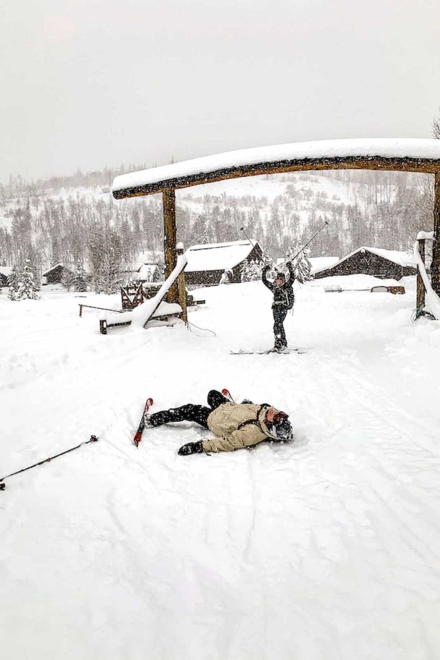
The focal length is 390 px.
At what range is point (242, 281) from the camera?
4409cm

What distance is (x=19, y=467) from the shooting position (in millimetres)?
3326

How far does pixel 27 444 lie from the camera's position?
3756mm

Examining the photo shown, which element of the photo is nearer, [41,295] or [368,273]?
[368,273]

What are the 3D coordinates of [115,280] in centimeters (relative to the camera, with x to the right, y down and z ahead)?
(-1151, -548, 4338)

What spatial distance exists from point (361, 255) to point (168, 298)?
36.4 meters

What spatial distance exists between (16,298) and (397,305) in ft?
135

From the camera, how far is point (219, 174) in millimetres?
8523

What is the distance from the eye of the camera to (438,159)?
7.84 metres

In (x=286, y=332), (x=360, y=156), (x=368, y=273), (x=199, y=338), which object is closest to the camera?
(x=360, y=156)

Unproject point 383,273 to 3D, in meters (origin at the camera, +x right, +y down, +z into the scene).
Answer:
(17.35, -5.98, 41.78)

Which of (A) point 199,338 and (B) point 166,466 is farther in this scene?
(A) point 199,338

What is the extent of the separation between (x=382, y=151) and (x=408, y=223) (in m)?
64.5

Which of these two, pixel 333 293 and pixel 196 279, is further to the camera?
pixel 196 279

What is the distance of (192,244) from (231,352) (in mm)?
73304

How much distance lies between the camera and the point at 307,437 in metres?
4.05

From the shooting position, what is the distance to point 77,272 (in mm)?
55969

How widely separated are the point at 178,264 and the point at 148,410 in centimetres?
544

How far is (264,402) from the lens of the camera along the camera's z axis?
524cm

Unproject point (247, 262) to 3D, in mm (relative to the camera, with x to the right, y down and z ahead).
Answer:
(3193, -7792, 45438)

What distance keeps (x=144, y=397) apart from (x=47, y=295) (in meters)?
51.2

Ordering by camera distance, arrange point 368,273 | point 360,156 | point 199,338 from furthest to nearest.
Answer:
point 368,273
point 199,338
point 360,156

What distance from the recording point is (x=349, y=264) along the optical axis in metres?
43.0
